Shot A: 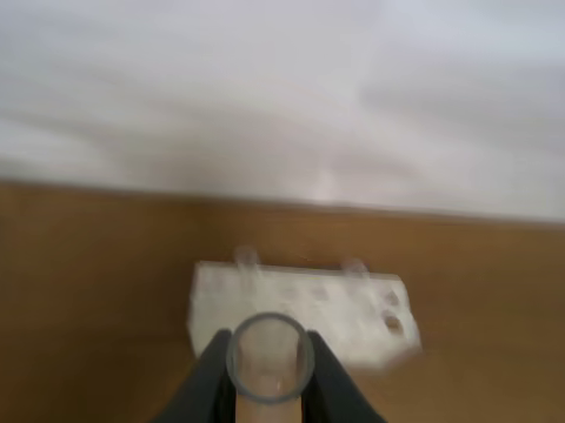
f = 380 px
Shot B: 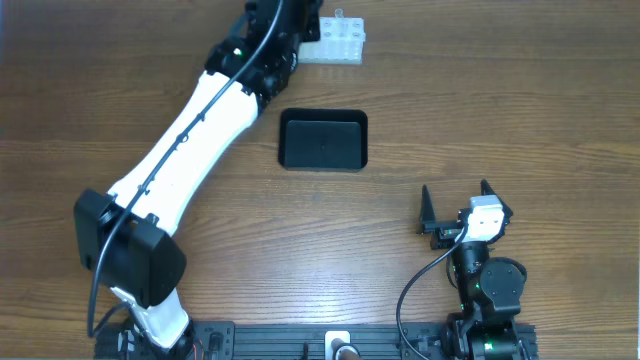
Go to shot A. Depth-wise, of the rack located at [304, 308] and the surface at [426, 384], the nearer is the rack located at [304, 308].
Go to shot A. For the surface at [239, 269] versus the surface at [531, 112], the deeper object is the surface at [531, 112].
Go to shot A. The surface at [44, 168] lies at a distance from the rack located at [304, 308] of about 34.2 centimeters.
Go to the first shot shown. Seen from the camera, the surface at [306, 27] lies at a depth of 29.7 centimeters.
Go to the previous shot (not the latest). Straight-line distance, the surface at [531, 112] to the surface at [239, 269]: 31.5 centimeters.
